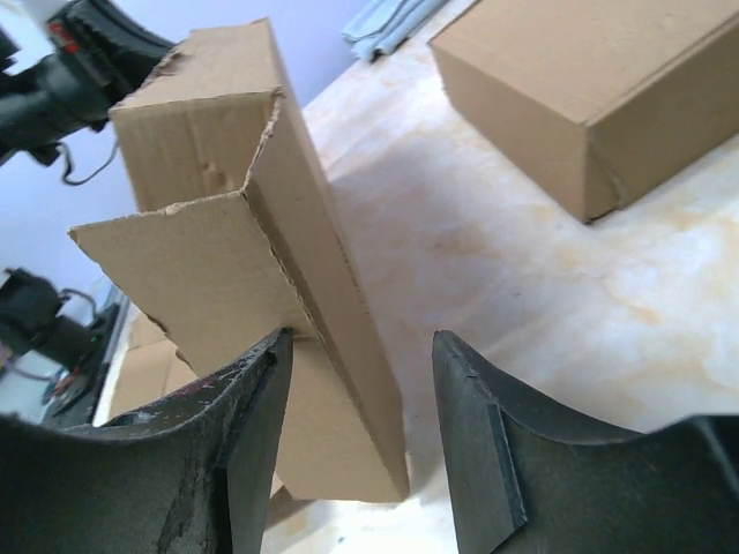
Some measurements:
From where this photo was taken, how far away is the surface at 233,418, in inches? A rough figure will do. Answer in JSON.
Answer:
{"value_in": 3}
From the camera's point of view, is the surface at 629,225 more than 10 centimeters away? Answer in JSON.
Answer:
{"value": true}
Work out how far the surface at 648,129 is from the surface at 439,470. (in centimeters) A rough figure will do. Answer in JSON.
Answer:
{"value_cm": 20}
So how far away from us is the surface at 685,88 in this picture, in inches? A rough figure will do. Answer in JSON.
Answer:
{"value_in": 8}
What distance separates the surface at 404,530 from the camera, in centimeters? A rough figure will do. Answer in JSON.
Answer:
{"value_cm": 22}
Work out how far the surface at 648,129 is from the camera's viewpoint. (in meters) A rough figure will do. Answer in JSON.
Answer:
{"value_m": 0.22}
